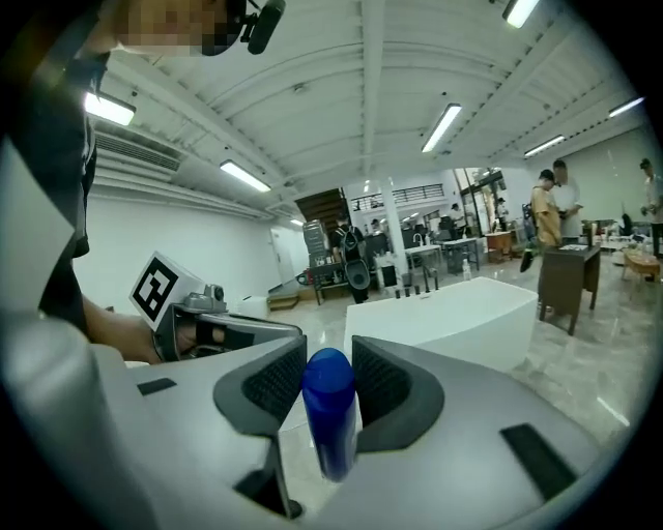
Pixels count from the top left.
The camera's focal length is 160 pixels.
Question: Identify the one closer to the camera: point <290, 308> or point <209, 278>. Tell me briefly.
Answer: That's point <209, 278>.

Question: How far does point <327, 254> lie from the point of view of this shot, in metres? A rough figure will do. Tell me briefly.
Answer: The camera is 3.9 meters from point <327, 254>.

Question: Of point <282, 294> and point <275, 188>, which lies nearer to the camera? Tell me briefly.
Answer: point <275, 188>

